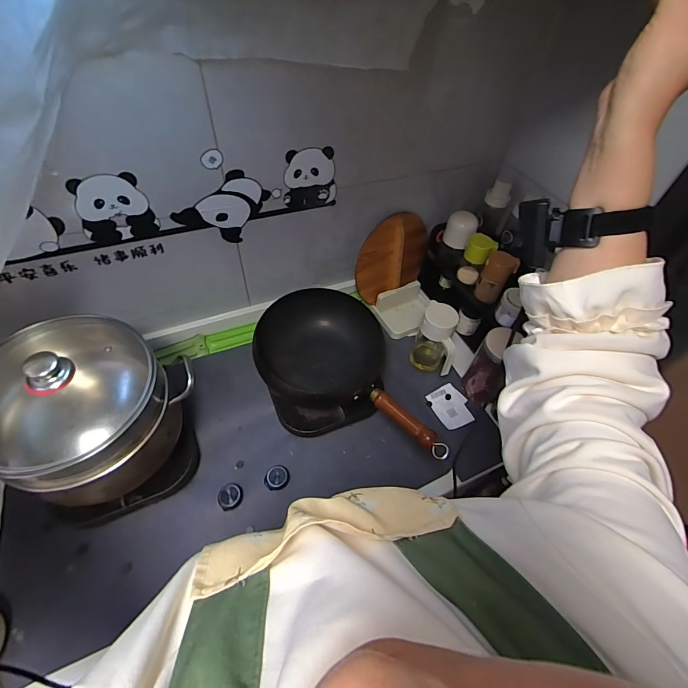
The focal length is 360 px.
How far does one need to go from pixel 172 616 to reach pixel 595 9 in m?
1.10

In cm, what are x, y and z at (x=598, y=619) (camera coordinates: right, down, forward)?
(13.9, 15.0, 20.1)

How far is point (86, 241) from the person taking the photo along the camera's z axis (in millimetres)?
684

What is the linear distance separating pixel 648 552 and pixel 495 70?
92.9 cm

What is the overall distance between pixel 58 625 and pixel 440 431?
2.471ft

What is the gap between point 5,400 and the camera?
58.1 cm

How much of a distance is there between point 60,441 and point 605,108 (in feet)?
2.71

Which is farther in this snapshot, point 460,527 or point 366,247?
point 366,247

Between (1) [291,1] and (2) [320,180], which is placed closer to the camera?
(1) [291,1]

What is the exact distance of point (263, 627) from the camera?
24.8 centimetres

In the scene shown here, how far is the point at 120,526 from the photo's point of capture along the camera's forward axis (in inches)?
27.07

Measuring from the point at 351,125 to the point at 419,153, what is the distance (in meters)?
0.30

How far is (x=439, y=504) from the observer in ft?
1.08

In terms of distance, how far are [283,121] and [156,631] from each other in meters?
0.73

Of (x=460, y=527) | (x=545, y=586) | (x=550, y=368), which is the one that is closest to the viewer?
(x=545, y=586)

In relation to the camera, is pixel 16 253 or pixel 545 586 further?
pixel 16 253

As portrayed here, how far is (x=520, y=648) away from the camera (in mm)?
203

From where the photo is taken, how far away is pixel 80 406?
0.62 m

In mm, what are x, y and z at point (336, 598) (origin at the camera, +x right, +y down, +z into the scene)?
(-4, 157, 232)

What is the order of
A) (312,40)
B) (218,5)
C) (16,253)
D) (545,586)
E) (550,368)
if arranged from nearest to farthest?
(545,586)
(550,368)
(218,5)
(312,40)
(16,253)

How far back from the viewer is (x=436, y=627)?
8.18 inches

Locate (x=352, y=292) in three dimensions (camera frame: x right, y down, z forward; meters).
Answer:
(0.024, -0.150, 1.029)

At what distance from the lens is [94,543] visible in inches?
26.54
